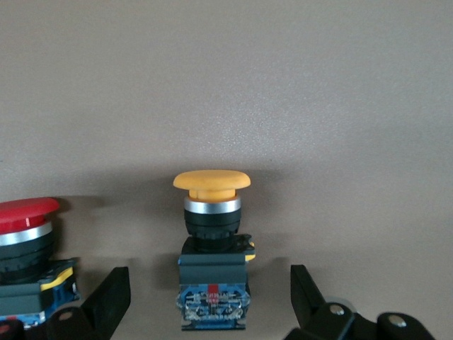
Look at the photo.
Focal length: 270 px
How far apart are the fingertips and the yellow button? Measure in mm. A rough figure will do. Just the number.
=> 57
